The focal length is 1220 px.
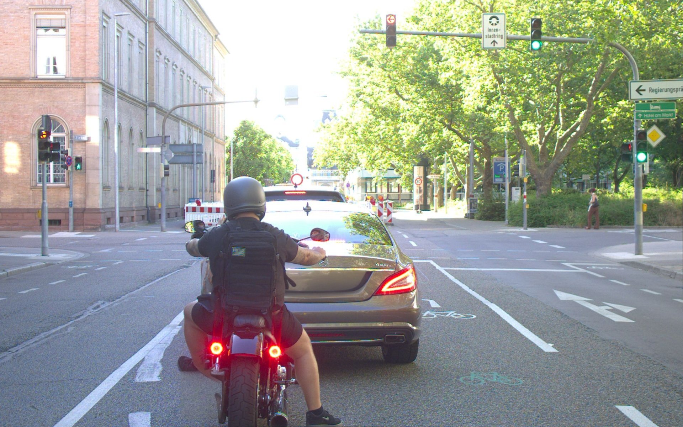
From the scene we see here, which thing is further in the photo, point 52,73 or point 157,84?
point 157,84

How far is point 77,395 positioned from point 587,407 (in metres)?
3.87

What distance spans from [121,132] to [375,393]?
4306 cm

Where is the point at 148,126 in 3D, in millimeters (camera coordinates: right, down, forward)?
(-9014, -3899, 57574)

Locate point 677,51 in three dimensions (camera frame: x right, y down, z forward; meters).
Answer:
(13.85, -6.41, 49.95)

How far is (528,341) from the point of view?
12.6 meters

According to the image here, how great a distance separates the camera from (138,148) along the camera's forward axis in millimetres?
55010

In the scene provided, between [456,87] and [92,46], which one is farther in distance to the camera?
[456,87]

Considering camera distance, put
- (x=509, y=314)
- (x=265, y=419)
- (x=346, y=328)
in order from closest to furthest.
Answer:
(x=265, y=419), (x=346, y=328), (x=509, y=314)

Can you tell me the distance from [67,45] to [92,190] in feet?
19.1

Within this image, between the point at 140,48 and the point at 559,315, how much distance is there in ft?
144

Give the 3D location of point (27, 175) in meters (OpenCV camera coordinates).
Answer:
(-12.36, -1.33, 48.38)

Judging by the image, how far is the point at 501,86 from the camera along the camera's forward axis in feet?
182

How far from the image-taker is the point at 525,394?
935cm

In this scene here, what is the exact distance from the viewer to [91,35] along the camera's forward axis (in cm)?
4829

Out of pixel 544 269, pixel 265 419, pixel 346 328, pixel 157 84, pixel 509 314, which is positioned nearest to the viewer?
pixel 265 419

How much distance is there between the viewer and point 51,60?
48.6m

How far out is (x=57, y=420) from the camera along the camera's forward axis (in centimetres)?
826

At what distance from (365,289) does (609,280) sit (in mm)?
13416

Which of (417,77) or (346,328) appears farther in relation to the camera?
(417,77)

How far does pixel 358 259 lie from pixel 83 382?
2.48 metres

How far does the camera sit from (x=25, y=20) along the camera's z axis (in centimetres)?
4825

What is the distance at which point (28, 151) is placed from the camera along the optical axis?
48.4 m
